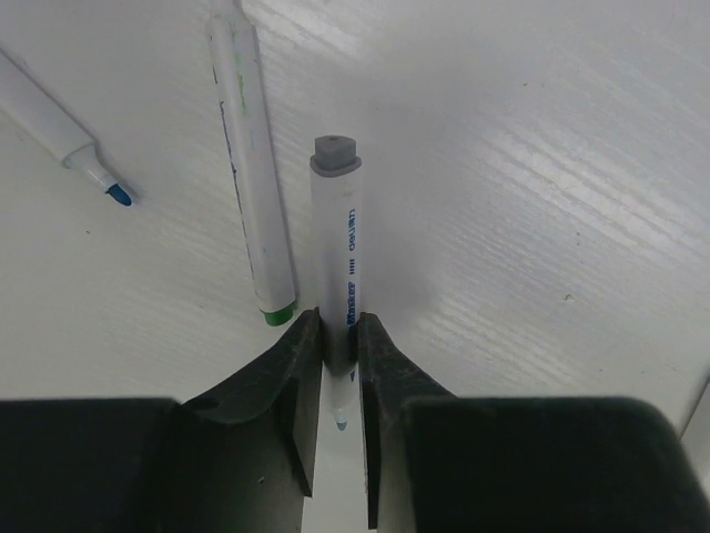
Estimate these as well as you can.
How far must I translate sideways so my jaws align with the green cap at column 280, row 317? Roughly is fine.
2 cm left.

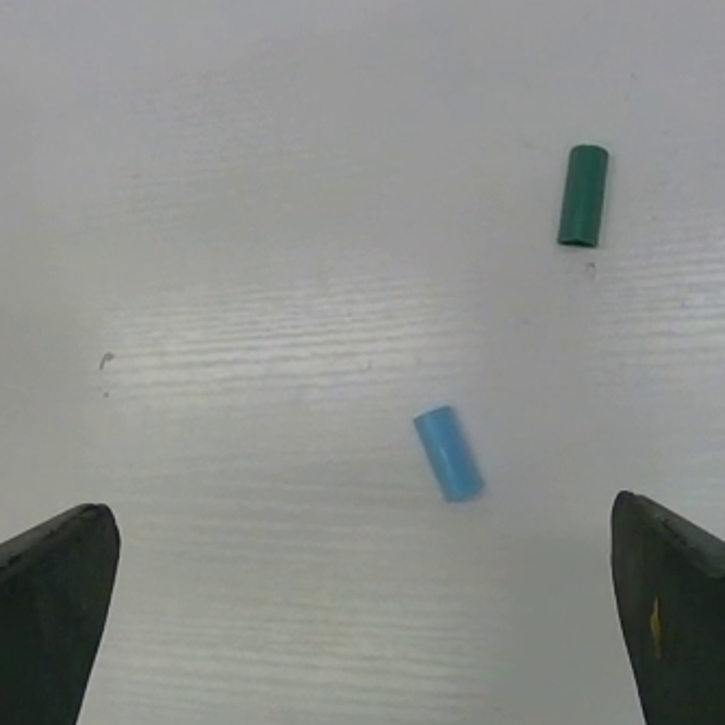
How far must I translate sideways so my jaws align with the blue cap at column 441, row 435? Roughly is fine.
2 cm right.

